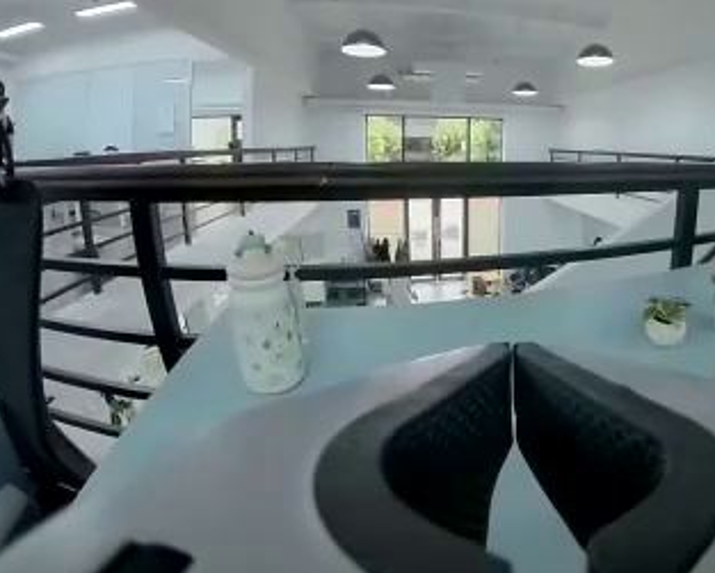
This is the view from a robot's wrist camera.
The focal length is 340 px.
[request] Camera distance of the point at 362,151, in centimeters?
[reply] Roughly 631.3 cm from the viewpoint.
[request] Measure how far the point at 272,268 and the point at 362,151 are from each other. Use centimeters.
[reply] It comes to 636.3 cm.
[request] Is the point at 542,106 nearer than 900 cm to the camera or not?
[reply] yep
